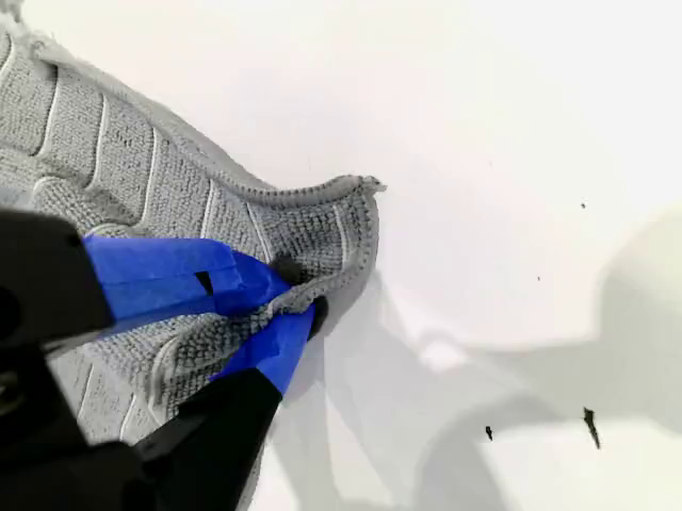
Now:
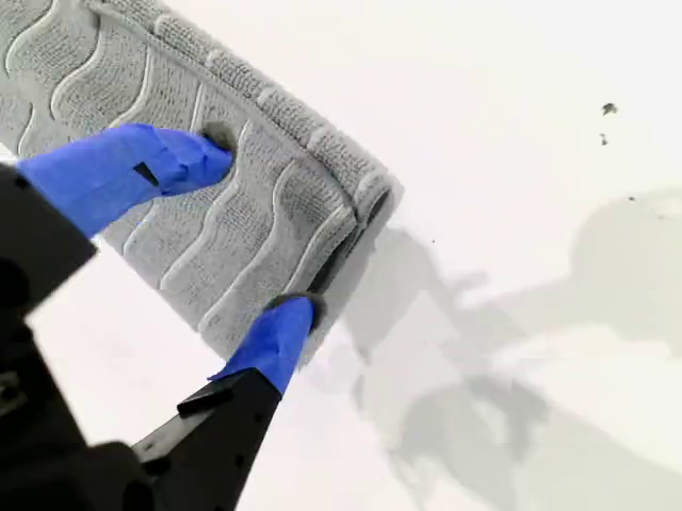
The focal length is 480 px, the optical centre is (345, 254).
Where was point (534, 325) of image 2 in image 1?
out of view
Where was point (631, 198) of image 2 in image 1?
out of view
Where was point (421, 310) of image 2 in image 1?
out of view
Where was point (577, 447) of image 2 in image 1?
out of view
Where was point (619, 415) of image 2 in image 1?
out of view
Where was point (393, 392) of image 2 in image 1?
out of view
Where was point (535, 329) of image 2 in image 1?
out of view
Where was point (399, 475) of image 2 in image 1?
out of view
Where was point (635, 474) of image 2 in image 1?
out of view
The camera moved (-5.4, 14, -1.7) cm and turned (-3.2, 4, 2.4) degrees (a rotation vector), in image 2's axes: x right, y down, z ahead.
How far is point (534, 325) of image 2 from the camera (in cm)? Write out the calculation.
Same point in image 1: out of view, so can't triangulate
Depth by eye ≈ 17.8 cm
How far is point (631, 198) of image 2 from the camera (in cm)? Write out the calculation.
Same point in image 1: out of view, so can't triangulate
Depth by eye ≈ 15.5 cm
